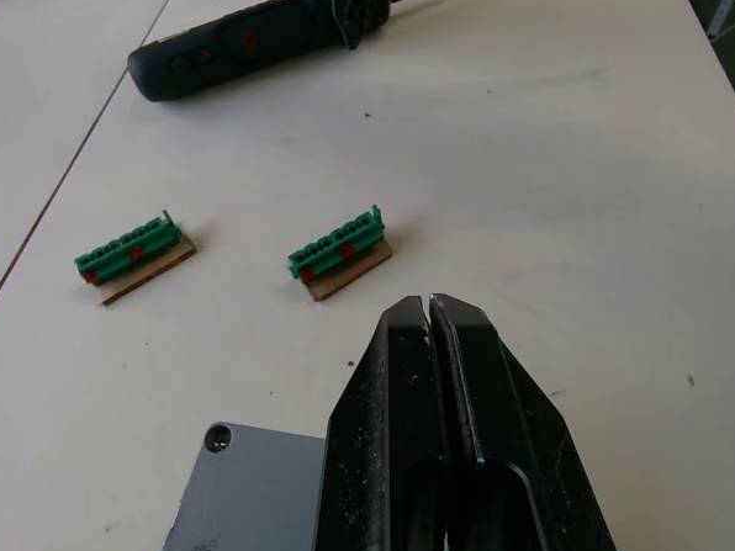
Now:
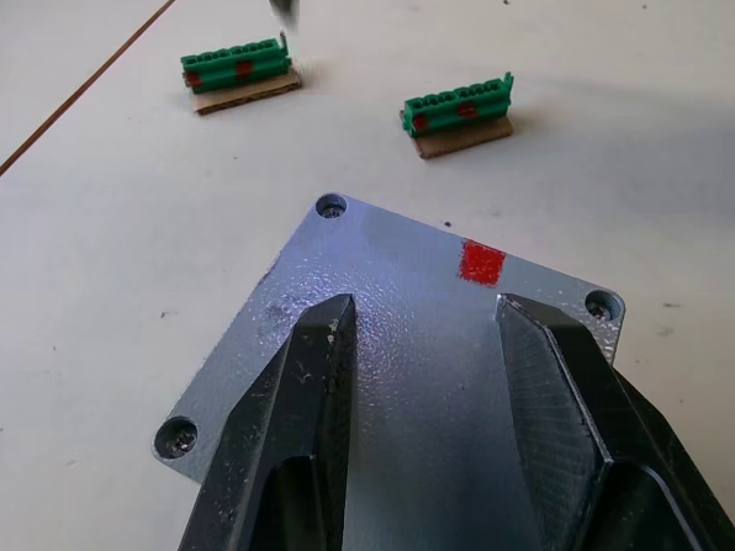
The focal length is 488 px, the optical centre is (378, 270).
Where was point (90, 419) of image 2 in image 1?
out of view
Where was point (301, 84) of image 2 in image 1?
[195, 249]
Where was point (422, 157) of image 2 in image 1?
[316, 300]
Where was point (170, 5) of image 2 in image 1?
[58, 191]
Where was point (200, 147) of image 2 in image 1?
[111, 340]
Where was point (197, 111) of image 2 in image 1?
[102, 303]
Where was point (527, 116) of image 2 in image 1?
[402, 232]
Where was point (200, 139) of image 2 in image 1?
[110, 332]
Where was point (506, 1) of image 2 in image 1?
[367, 115]
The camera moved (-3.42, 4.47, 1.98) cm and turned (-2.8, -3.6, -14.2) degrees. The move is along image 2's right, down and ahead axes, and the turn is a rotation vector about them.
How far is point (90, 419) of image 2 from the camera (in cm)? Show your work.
In image 1: out of view, so can't triangulate
Estimated depth ≈ 14.4 cm
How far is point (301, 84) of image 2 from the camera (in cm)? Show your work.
In image 1: (195, 249)
Lens distortion: small
Without the rotation = (195, 249) rotated by (2.8, 3.6, 14.2) degrees = (241, 186)
Shift in y = 186 - 84 = 102 px
Pixels from centre = 186 - 270 = -84 px
Depth = (focal length * move down - pixels from centre * move ahead) / shift = (488 * 4.47 - (-84) * 1.98) / 102 = (2181.36 - (-166.32)) / 102 = 2347.68 / 102 = 23.0 cm
